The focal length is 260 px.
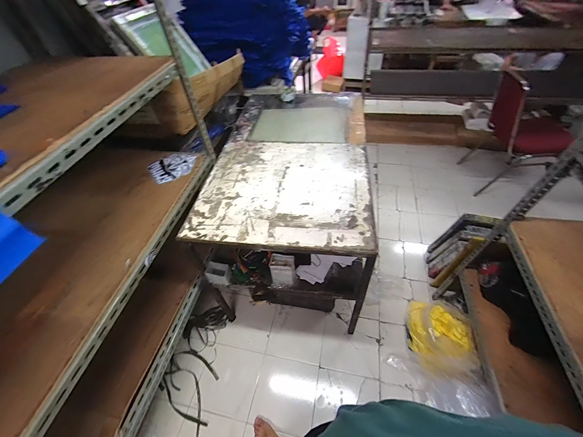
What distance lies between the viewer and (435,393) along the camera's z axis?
4.039 feet

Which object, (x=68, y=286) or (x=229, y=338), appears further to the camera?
(x=229, y=338)

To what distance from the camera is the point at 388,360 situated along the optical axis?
4.449 ft

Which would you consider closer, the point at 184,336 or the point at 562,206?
the point at 184,336

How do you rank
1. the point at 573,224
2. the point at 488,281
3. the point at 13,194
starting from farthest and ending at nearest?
the point at 488,281, the point at 573,224, the point at 13,194

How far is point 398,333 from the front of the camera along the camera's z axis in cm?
141.3

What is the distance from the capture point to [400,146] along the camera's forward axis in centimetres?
250.6

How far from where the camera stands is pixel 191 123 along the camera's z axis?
4.023 ft

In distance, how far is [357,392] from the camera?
4.252 ft

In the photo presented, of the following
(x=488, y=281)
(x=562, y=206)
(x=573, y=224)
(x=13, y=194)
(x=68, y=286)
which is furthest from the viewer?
(x=562, y=206)

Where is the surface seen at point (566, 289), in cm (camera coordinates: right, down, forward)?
(81.4, 21.0, 75.7)

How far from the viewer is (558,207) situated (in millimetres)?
2038

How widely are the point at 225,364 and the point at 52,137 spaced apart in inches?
50.91

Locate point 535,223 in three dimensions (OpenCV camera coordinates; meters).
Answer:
(0.885, 0.018, 0.925)

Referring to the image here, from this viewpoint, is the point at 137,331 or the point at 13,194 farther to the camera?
the point at 137,331

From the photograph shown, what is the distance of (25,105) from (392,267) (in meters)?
1.855

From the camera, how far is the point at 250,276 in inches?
46.21

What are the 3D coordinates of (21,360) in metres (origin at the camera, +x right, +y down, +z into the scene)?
(-0.676, 0.356, 0.639)

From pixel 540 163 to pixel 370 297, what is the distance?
5.752 ft

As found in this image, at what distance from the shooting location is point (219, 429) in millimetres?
1226

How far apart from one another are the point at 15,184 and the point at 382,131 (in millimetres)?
2651

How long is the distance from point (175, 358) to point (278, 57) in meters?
2.050

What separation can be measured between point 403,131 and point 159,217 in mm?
2445
